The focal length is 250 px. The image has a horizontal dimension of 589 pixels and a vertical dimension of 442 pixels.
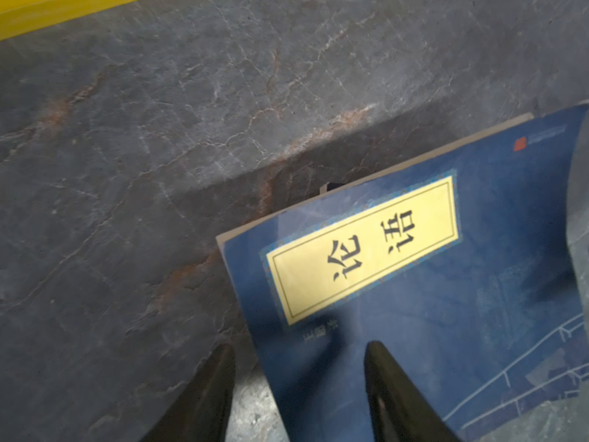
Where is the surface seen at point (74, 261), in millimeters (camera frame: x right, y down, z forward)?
(-107, 18, 121)

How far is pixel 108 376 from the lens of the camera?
119mm

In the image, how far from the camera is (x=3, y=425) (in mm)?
108

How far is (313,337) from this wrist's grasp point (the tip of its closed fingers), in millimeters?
13

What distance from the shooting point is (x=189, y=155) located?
0.458 ft

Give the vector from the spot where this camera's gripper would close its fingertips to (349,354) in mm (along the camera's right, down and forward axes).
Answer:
(24, 5, 15)

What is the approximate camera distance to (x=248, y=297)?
9.3cm

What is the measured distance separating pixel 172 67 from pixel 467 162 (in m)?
0.16

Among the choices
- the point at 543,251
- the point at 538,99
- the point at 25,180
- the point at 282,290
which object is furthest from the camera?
the point at 538,99

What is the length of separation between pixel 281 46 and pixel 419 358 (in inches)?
7.35

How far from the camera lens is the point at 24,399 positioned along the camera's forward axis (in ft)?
0.36

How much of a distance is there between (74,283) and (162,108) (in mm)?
95

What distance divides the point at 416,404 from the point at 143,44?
0.20m

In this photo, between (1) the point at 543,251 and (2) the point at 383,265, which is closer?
(2) the point at 383,265

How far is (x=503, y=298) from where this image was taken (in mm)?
135

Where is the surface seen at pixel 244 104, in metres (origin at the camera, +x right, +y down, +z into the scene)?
(-0.030, -0.066, 0.151)

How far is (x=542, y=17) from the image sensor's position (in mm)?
228

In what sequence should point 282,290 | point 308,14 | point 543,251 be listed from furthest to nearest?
point 308,14 → point 543,251 → point 282,290

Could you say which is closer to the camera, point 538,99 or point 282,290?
point 282,290

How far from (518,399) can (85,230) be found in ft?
0.85

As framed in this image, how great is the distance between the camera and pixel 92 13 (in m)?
0.14

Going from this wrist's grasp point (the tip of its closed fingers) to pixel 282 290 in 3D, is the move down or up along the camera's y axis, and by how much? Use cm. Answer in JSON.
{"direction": "up", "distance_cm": 2.4}

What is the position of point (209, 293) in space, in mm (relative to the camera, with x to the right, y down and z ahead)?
(-45, 36, 133)

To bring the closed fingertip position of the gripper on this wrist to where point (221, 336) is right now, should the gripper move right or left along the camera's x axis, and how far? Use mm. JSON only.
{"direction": "left", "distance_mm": 38}

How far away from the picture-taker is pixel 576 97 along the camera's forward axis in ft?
0.74

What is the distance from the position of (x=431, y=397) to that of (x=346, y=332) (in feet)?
0.20

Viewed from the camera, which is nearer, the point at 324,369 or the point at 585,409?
the point at 324,369
